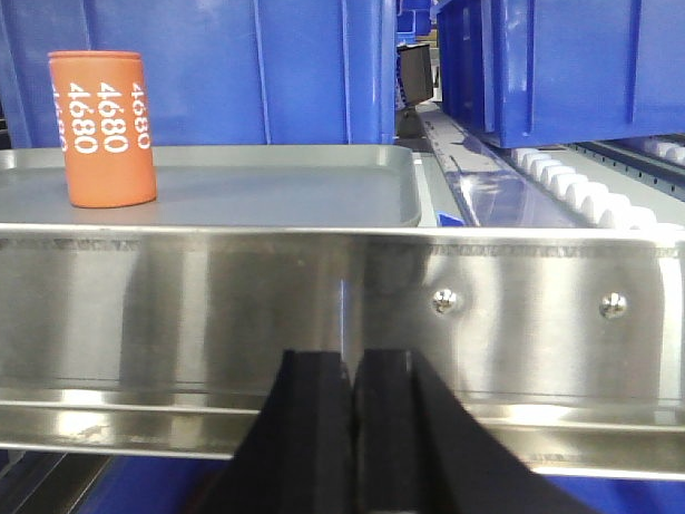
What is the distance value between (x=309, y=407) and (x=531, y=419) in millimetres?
130

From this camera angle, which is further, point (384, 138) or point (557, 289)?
point (384, 138)

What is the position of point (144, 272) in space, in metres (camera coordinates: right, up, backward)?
(-0.073, -0.006, -0.204)

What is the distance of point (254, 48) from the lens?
1.414ft

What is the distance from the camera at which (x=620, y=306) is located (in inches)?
7.85

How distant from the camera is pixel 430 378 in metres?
0.101

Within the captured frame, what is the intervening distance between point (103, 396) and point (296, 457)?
0.143 metres

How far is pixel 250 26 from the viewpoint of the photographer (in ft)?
1.394

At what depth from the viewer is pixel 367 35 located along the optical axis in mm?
421

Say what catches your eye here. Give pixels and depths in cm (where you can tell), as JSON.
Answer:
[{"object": "flat grey tray", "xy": [280, 194]}, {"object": "orange capacitor", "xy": [101, 126], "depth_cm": 28.7}]

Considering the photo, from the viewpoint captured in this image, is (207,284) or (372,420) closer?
(372,420)

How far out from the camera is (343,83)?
439 mm

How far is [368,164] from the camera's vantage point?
0.430 meters

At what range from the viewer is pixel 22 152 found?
46.3cm

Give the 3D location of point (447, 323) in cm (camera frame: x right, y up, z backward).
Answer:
(3.8, -2.5, -20.3)

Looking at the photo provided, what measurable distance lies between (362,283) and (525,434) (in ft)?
0.265

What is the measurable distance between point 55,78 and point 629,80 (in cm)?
51.7

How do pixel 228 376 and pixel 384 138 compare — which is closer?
pixel 228 376
